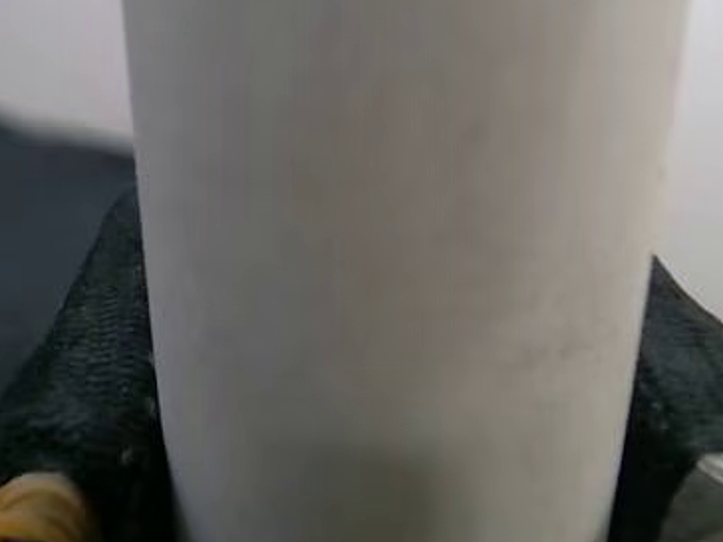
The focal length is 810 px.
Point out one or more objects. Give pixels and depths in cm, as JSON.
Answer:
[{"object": "leg", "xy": [414, 169], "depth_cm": 5.7}]

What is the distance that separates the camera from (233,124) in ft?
0.184

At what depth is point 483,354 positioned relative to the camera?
5.5 centimetres

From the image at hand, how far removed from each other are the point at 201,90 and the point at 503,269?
25mm

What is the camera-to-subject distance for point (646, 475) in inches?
2.50

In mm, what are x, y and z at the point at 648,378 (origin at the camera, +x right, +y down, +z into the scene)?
(22, 8, 66)

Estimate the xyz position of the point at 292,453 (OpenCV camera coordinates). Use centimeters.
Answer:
(-0.5, 1.2, 5.5)

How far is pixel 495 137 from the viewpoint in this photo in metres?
0.057

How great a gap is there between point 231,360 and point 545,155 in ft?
0.086

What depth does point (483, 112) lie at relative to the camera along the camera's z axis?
56 millimetres

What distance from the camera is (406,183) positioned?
57 mm

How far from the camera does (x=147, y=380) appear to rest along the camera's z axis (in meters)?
0.061

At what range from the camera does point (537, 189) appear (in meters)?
0.058
